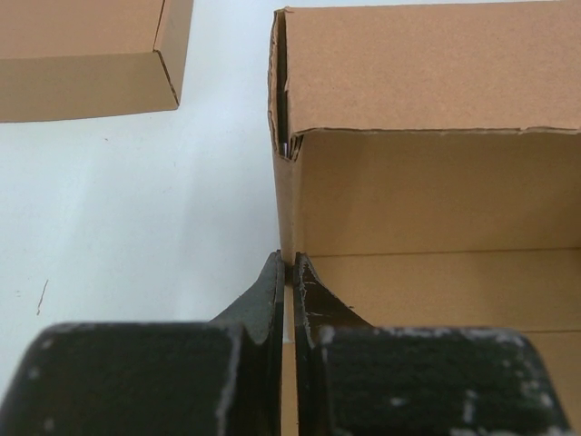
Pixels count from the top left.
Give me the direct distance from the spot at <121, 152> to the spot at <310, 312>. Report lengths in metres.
about 0.284 metres
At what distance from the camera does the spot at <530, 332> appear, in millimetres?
about 233 millimetres
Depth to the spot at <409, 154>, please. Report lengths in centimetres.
about 17.3 centimetres
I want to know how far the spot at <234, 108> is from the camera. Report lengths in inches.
about 13.1 inches
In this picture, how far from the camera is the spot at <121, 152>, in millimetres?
about 310 millimetres
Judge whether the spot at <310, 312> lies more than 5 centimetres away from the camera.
yes
